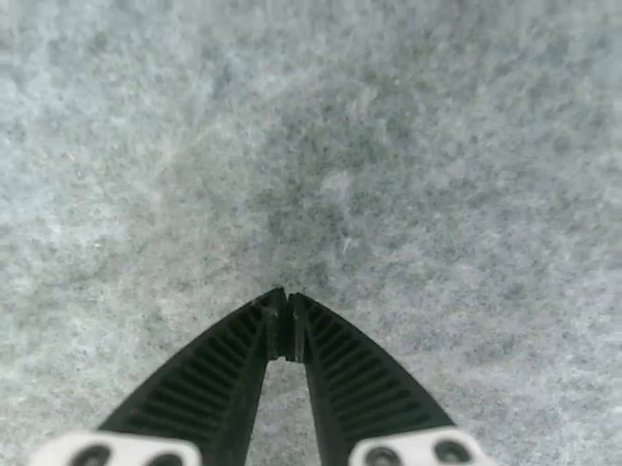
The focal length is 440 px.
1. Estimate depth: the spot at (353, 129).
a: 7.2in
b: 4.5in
b
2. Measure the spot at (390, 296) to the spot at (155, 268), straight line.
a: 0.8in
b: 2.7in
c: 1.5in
b
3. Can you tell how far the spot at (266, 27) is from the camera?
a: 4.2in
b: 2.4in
a
